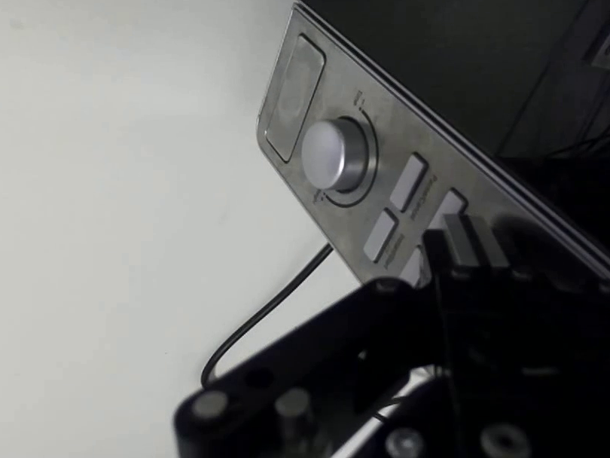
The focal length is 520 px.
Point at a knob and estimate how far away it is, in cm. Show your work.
Location: (328, 156)
Endpoints: (335, 119), (335, 191)
Size in pixels = 191 - 119 = 72 px
Actual size ~ 3.0 cm
Depth = focal length * actual size / size in pixels = 520 * 3.0 / 72 = 21.7 cm
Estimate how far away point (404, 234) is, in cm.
19.8
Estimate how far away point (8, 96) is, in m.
0.218
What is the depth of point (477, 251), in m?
0.139
